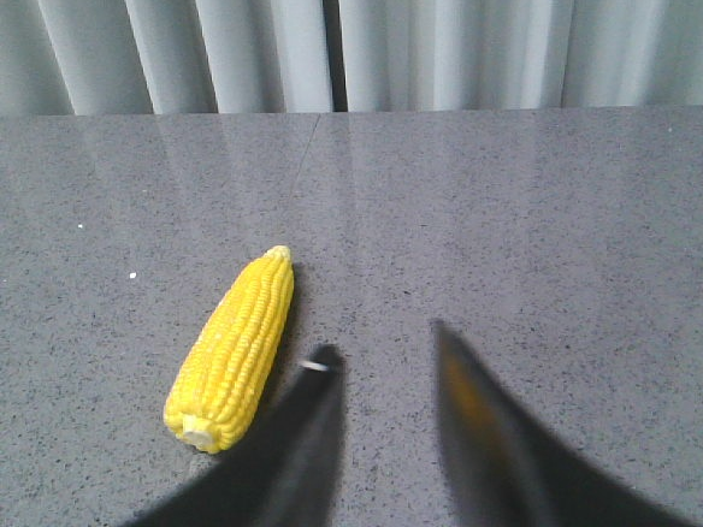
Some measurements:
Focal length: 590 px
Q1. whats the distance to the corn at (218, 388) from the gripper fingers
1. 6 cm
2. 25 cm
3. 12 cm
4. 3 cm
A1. 2

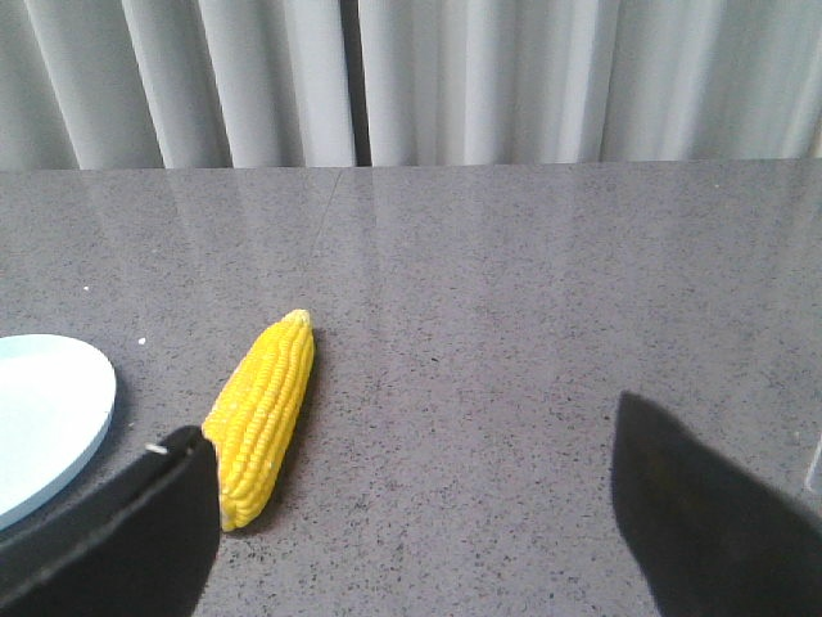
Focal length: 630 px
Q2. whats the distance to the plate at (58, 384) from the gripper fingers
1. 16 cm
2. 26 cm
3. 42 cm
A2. 3

